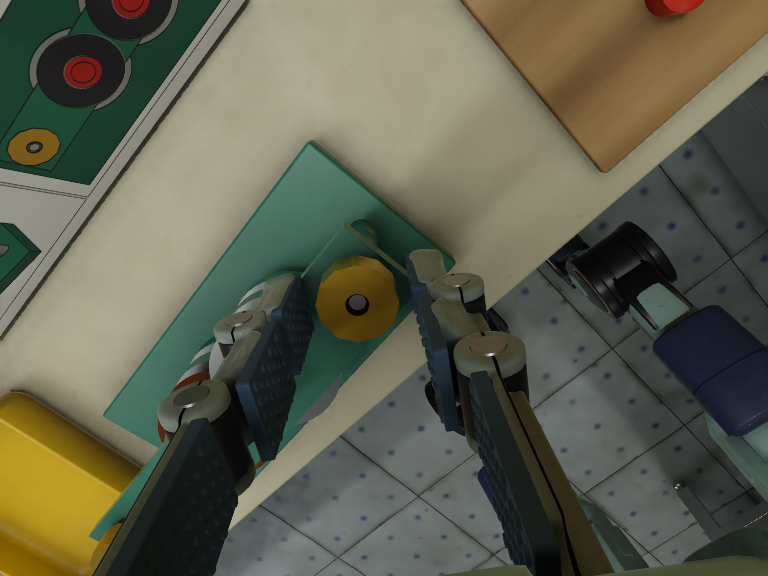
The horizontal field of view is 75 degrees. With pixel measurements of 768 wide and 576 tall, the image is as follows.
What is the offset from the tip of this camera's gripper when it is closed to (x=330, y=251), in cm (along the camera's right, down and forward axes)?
(-1.1, -2.3, 1.9)

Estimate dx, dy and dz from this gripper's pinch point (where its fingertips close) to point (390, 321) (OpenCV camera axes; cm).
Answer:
(1.2, 0.2, 1.1)

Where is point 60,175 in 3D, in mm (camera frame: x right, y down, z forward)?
(-152, -53, 234)

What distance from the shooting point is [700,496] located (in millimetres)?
1420

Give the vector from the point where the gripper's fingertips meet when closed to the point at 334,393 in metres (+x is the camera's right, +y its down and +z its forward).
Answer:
(-0.013, 0.038, 0.055)

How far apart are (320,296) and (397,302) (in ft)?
0.090

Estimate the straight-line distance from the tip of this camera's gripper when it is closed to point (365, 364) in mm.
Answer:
145

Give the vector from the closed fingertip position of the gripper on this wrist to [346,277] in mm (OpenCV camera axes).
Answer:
(-4, -13, 4)

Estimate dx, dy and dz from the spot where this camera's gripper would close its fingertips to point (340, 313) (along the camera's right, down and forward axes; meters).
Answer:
(-0.006, -0.001, 0.009)

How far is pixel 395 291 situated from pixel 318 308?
0.028 metres

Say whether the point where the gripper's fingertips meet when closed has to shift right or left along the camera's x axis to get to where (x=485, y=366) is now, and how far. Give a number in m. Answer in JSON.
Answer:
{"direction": "right", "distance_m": 0.031}

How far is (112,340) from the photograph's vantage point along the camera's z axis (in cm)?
30.0

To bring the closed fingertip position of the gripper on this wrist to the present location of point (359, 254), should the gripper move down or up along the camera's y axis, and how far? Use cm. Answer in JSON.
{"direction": "up", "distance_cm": 2.2}

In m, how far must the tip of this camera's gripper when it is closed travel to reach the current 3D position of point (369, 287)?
0.012

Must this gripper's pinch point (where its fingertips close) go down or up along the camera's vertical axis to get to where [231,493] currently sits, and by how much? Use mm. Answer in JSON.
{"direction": "down", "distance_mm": 37}

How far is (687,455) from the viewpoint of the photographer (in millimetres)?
1362

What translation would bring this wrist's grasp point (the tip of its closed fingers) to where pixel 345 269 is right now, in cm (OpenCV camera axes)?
(-0.4, -1.6, 0.3)

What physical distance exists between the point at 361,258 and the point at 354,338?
2.9 cm

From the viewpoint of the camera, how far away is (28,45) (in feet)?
0.597

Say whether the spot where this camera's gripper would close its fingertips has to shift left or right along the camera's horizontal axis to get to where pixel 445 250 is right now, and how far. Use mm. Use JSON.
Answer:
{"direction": "right", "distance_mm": 43}
